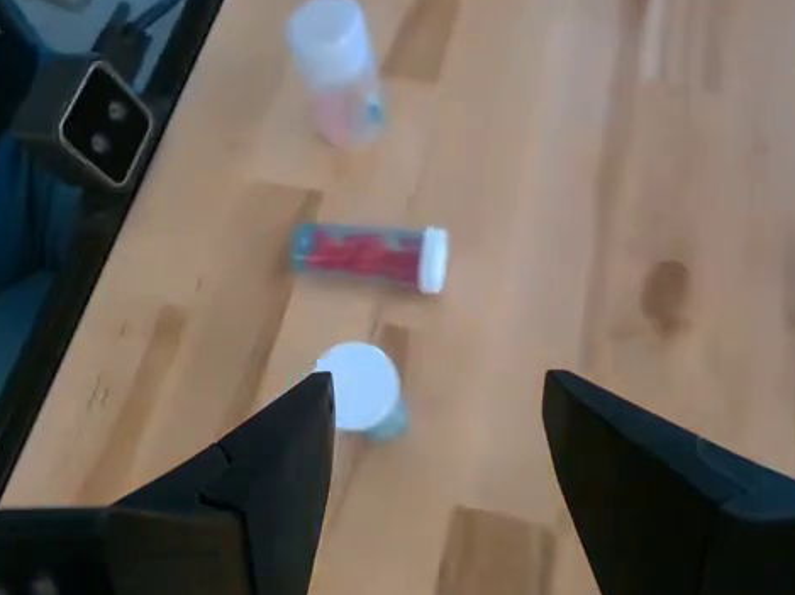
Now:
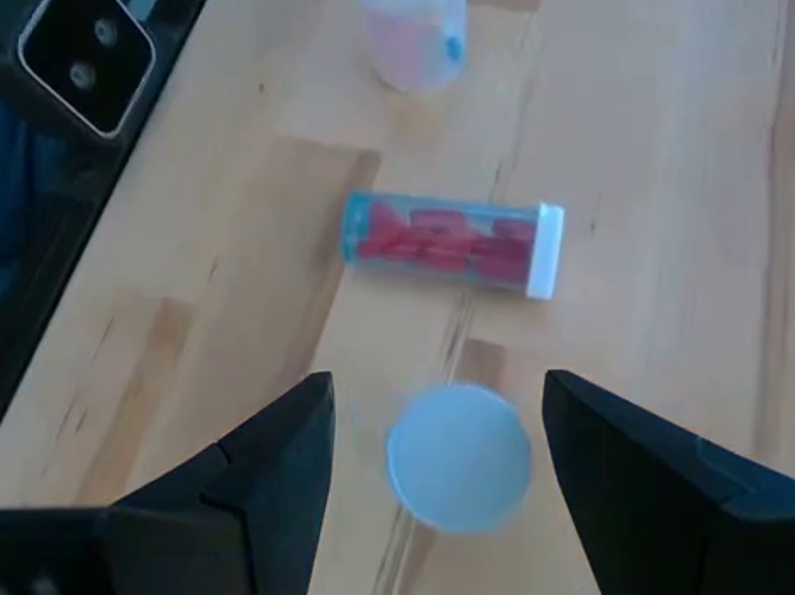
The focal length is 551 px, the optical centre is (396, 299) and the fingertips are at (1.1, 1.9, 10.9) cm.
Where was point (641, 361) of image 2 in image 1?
[503, 335]
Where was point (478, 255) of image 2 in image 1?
[389, 265]
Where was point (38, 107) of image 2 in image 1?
[70, 168]
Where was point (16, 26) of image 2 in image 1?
[58, 113]
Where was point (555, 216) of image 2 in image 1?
[437, 236]
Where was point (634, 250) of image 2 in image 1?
[500, 257]
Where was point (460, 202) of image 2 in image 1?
[379, 227]
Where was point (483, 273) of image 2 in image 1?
[393, 278]
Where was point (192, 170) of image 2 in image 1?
[182, 208]
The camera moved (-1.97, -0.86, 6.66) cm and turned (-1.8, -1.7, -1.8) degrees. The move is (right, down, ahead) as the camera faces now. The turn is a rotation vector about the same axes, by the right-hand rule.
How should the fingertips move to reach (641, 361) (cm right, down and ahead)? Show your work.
In image 1: (503, 335)
Lens distortion: small
Without the rotation = (503, 335) rotated by (1.8, 1.7, 1.8) degrees = (519, 321)
Shift in x = 519 - 641 = -122 px
Pixels from centre = 519 - 396 = 123 px
Depth = (focal length * move right - pixels from centre * move ahead) / shift = (551 * (-1.97) - 123 * 6.66) / (-122) = (-1085.47 - 819.18) / (-122) = -1904.65 / (-122) = 15.6 cm
Right of the camera = (x - centre x) * depth / focal length = (641 - 396) * 15.6 / 551 = 6.9 cm
Down from the camera = (y - centre y) * depth / focal length = (361 - 299) * 15.6 / 551 = 1.8 cm
From the fingertips = (right, down, depth) - fingertips = (6.9, 1.8, 15.6) - (1.1, 1.9, 10.9) = (5.8, -0.1, 4.7) cm
Between the fingers? no
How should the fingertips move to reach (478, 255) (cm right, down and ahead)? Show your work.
In image 1: (389, 265)
Lens distortion: small
Without the rotation = (389, 265) rotated by (1.8, 1.7, 1.8) degrees = (407, 248)
Shift in x = 407 - 478 = -71 px
Pixels from centre = 407 - 396 = 11 px
Depth = (focal length * move right - pixels from centre * move ahead) / shift = (551 * (-1.97) - 11 * 6.66) / (-71) = (-1085.47 - 73.26) / (-71) = -1158.73 / (-71) = 16.3 cm
Right of the camera = (x - centre x) * depth / focal length = (478 - 396) * 16.3 / 551 = 2.4 cm
Down from the camera = (y - centre y) * depth / focal length = (255 - 299) * 16.3 / 551 = -1.3 cm
From the fingertips = (right, down, depth) - fingertips = (2.4, -1.3, 16.3) - (1.1, 1.9, 10.9) = (1.3, -3.2, 5.4) cm
Between the fingers? no
